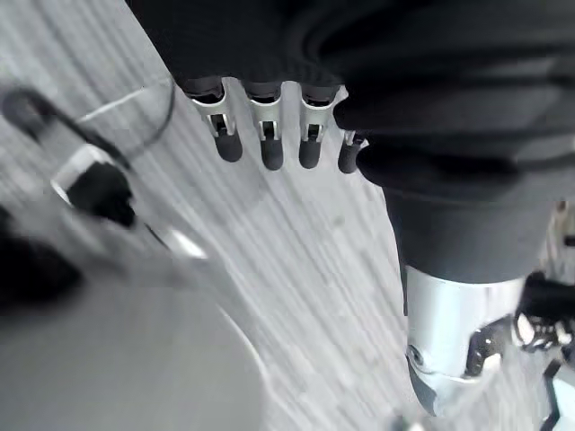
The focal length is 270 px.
Input: Checking: how far is the point at (305,118) from my camera right now? Roughly is fine. Reply in plain English.
Output: I'd estimate 0.16 m.
Input: How far do you reckon the point at (305,118) is from the point at (492,290)? Roughly is fine. Reply in plain English.
Output: ~0.13 m
Input: Is the point at (317,180) located more distant from the camera compared to the point at (296,54)?
Output: Yes
Input: Give me the direct distance from the point at (503,258) to the point at (304,311). Roughly is fine. Reply in plain English.
Output: It's about 0.67 m.
Input: So how far away from us is the point at (492,290) in this picture? Roughly is fine. Reply in plain English.
Output: Roughly 0.08 m from the viewpoint.
Input: Checking: how far is the point at (503,258) from my camera right now? Roughly is fine. Reply in plain English.
Output: Depth: 0.07 m.
